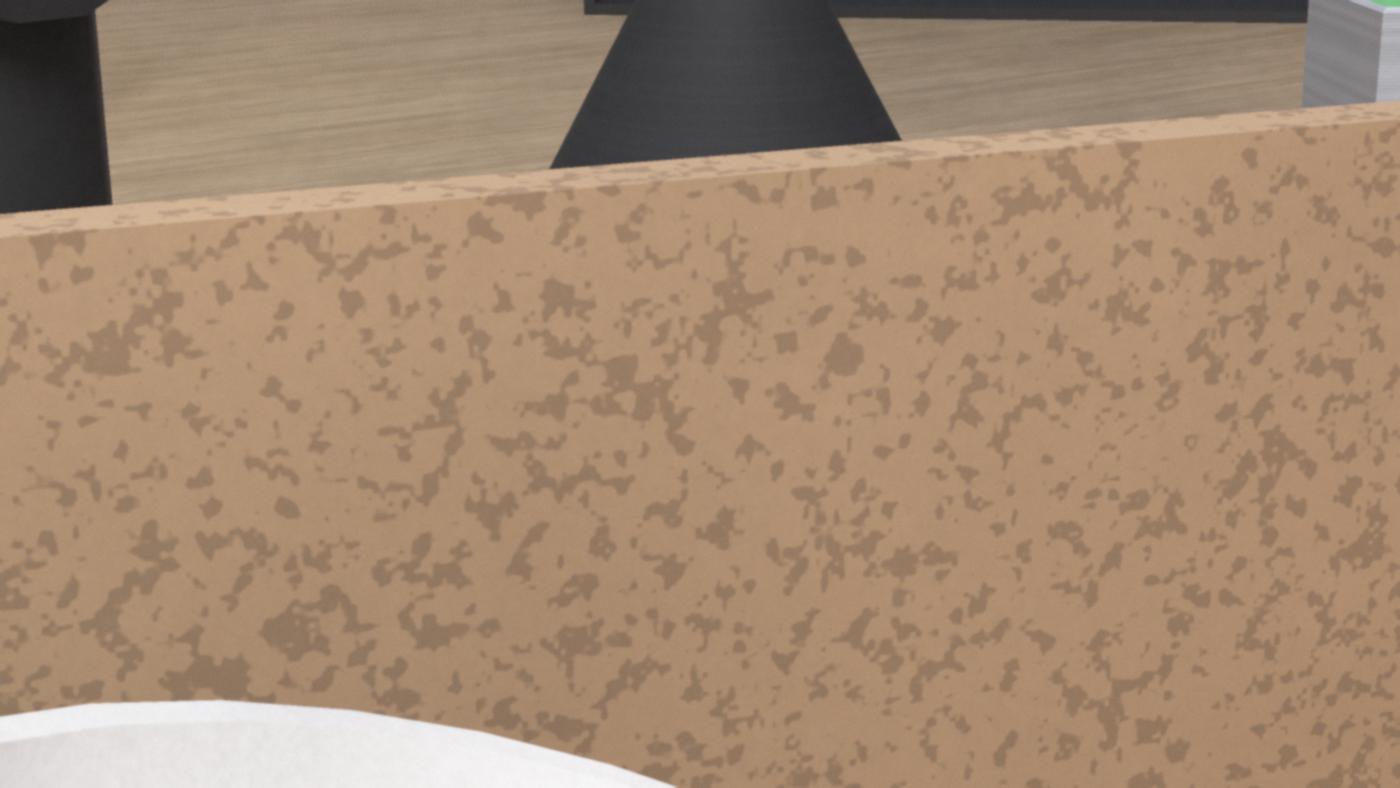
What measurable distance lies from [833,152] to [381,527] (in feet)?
0.209

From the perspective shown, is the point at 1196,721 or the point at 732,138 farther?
the point at 732,138

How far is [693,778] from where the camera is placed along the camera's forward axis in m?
0.248

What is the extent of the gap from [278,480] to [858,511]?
0.065 meters

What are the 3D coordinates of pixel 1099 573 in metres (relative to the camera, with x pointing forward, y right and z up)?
(0.260, 0.047, -0.021)

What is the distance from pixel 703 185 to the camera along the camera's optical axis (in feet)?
0.753

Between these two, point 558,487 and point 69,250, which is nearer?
point 69,250

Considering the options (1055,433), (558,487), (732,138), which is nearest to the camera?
(558,487)

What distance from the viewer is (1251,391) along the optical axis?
26.1 centimetres

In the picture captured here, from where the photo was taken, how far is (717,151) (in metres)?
0.358

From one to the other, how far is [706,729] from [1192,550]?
0.208ft

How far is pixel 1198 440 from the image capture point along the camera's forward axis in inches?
10.25

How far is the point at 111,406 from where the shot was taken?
0.214m

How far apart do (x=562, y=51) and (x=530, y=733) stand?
4.268ft

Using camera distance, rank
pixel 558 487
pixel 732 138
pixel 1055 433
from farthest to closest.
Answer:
pixel 732 138, pixel 1055 433, pixel 558 487

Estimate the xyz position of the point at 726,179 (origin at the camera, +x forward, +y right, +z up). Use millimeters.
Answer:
(230, 3, 22)

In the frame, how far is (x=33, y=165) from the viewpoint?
424mm

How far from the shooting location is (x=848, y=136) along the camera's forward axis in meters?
0.366

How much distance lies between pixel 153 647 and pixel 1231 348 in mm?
126

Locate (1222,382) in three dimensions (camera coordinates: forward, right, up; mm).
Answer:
(259, 61, 1)

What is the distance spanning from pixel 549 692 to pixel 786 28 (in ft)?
0.520

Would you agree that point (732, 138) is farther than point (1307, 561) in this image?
Yes

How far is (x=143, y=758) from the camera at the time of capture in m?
0.168
